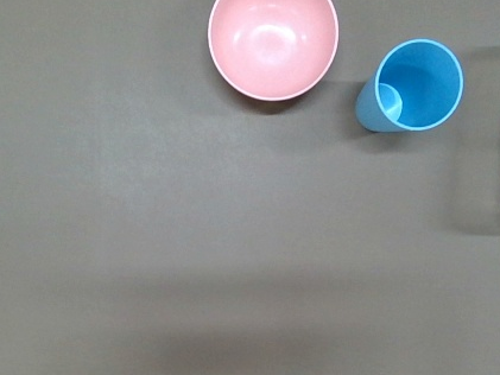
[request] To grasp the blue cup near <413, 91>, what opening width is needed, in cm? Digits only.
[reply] 9
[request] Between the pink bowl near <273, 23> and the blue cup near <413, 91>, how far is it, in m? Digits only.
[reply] 0.17
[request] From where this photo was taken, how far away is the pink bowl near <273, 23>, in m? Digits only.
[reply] 0.51
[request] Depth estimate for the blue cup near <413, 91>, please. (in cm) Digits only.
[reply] 50
